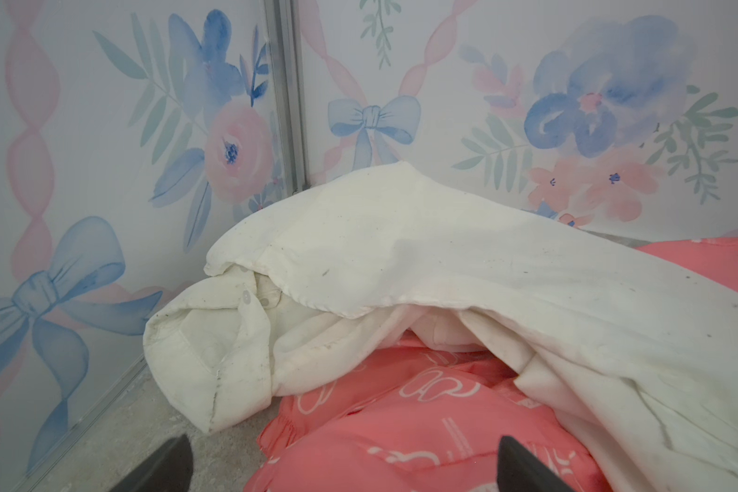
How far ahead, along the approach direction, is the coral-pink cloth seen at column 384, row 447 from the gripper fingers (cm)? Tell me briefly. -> Around 1.9 cm to go.
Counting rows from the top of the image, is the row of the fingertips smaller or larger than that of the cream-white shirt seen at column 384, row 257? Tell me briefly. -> The row number is larger for the fingertips.
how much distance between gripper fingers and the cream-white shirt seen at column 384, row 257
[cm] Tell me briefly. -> approx 20.4 cm
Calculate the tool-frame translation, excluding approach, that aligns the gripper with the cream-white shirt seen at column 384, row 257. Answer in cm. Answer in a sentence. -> Move the gripper 4.2 cm to the right and 2.9 cm down.
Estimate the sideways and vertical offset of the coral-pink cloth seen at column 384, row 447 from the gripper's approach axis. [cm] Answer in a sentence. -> The gripper should go 1.8 cm to the right and 2.3 cm down.
